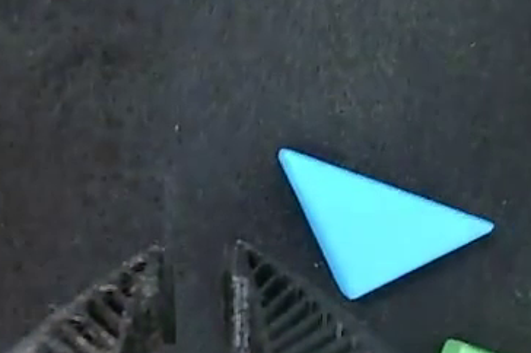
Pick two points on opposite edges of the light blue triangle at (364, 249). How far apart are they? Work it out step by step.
Physical span ≈ 2.5 cm
Edge pixels: (347, 298), (388, 184)
Span in pixels = √((388 − 347)² + (298 − 184)²) = 121 px
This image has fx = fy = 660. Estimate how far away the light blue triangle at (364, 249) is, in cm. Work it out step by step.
Distance from the camera = focal length × physical span / span in pixels = 660 × 2.5 / 121 = 13.6 cm
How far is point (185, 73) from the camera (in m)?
0.14
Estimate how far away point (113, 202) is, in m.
0.14
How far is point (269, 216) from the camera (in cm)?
14.4
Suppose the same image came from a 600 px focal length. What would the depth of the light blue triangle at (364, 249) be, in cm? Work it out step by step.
Distance from the camera = focal length × physical span / span in pixels = 600 × 2.5 / 121 = 12.4 cm
